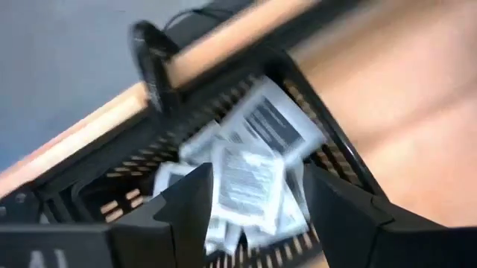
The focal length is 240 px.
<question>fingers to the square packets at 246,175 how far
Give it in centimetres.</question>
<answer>4.2</answer>
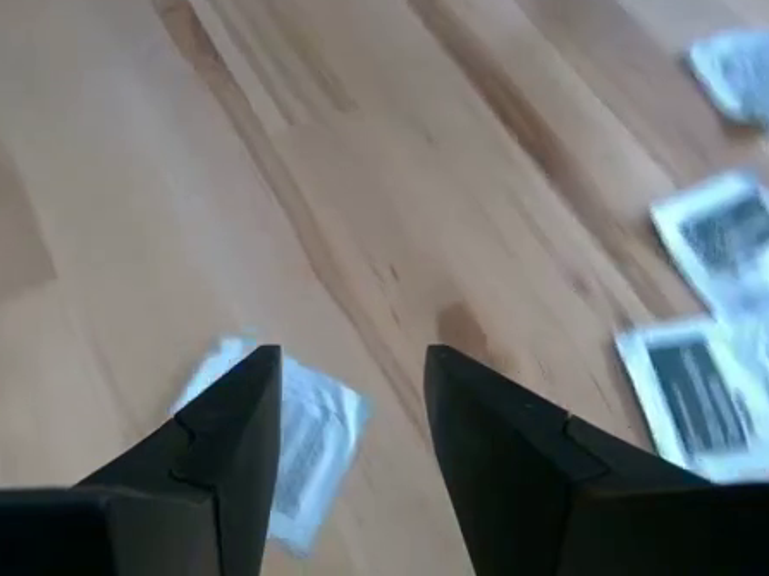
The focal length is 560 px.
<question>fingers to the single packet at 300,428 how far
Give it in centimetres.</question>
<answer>7.7</answer>
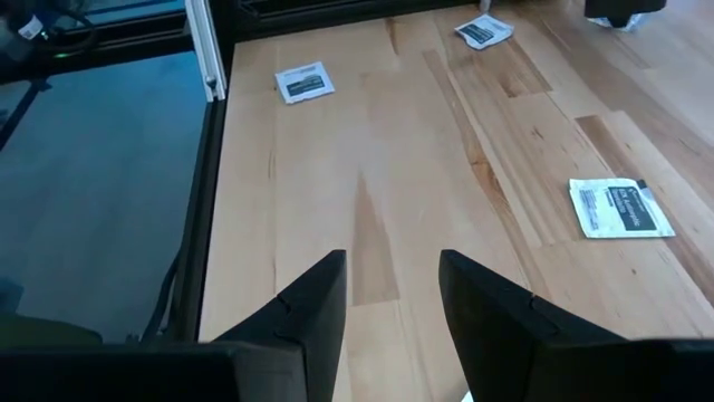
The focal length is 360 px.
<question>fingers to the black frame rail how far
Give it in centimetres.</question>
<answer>25.3</answer>
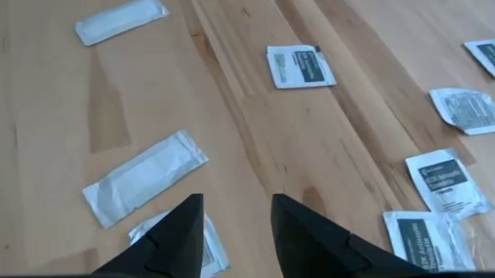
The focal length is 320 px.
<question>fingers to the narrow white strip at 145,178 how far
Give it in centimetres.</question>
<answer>13.4</answer>
